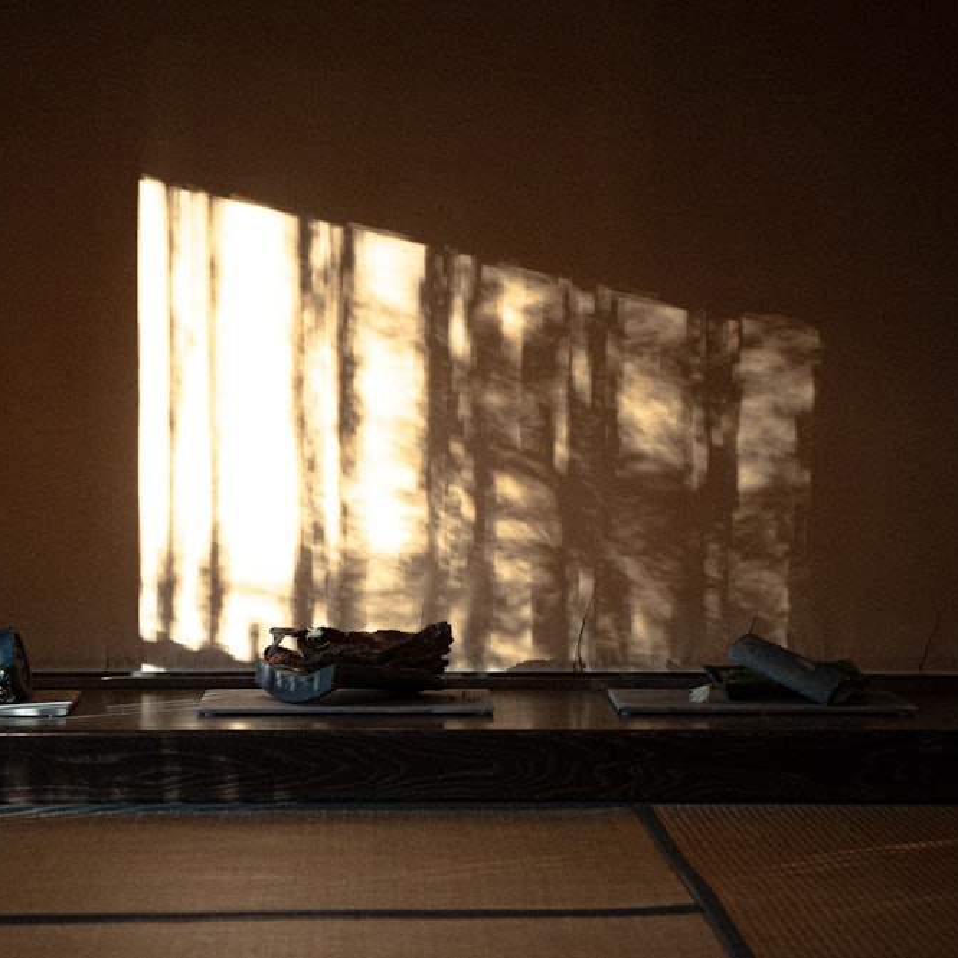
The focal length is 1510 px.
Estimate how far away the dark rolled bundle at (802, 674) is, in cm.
330.3
